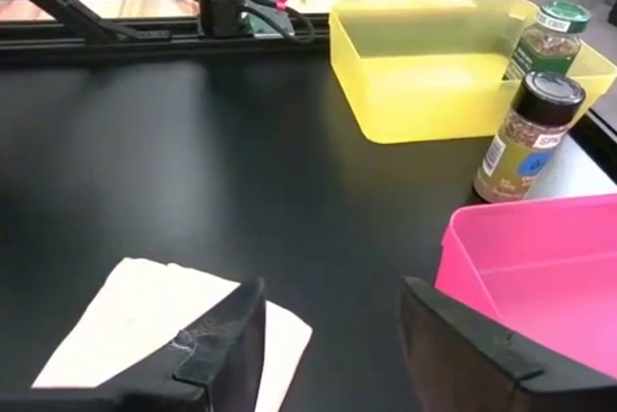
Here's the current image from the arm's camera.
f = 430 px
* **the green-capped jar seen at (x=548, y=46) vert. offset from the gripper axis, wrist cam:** 75 mm up
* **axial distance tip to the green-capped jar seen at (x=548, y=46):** 334 mm
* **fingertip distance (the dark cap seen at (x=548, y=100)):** 268 mm
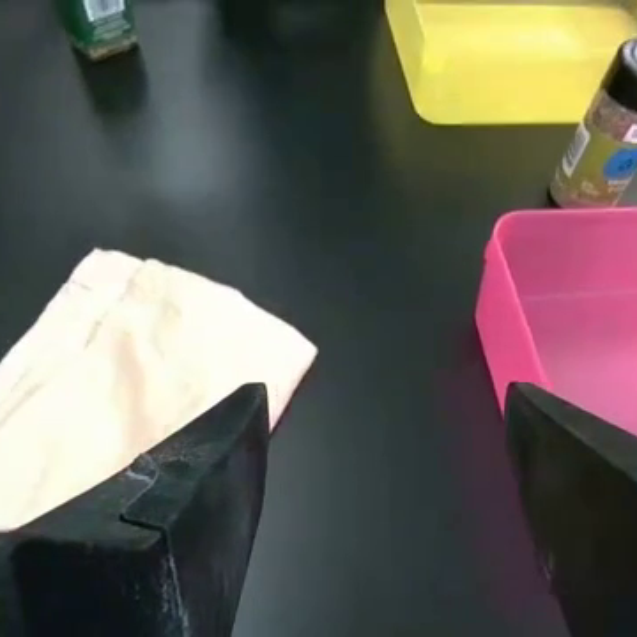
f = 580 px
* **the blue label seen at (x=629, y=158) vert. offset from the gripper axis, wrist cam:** 22 mm up
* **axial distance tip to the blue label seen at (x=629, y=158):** 257 mm
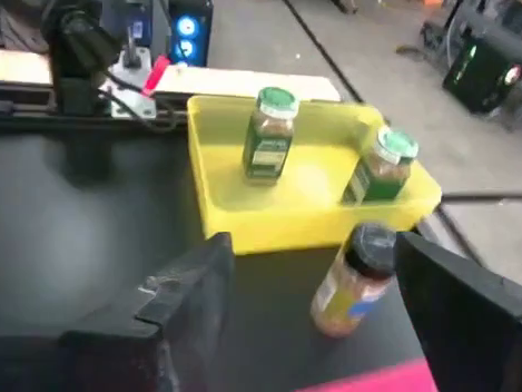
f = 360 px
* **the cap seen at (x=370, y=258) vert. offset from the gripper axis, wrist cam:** 79 mm down
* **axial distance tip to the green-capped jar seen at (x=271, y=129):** 277 mm
